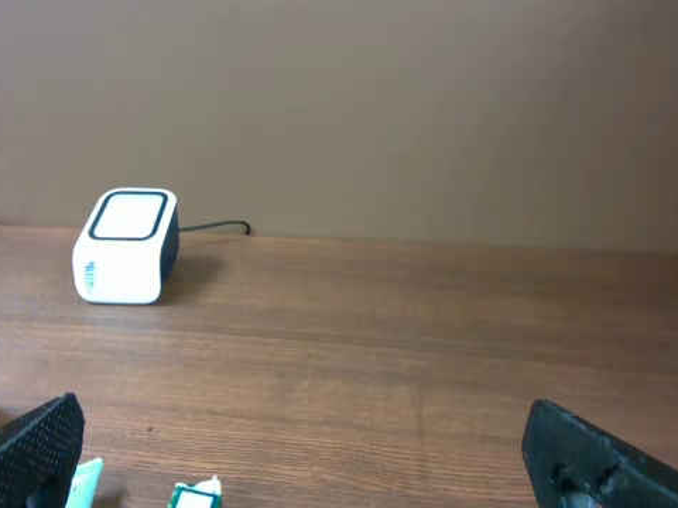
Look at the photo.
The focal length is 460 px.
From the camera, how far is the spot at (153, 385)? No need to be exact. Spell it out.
Three hundred fifty-six millimetres
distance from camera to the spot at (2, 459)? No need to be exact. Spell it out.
Sixty-seven millimetres
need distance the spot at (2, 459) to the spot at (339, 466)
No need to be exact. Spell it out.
Two hundred sixty-three millimetres
